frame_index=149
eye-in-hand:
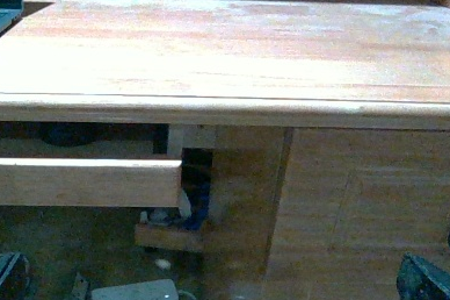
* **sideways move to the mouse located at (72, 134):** 8.7 centimeters left.
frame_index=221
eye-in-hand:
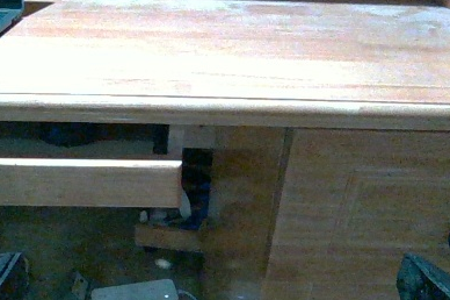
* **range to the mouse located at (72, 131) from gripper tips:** 30.8 centimeters.
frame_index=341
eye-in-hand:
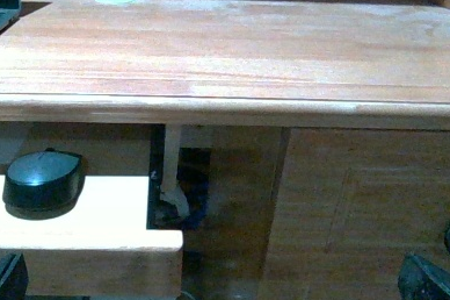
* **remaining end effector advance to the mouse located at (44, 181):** 22.7 centimeters.
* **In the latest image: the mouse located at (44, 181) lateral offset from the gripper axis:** 10.1 centimeters left.
